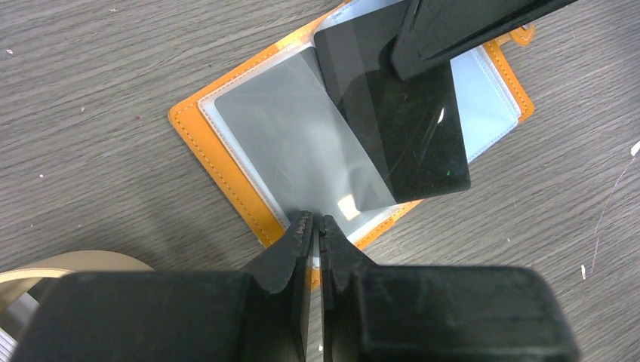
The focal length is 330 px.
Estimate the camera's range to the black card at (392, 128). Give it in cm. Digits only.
14.7

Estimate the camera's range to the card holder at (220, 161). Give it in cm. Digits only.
14.3

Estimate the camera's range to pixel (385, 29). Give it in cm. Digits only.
13.9

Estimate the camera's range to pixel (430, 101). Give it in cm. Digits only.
14.3

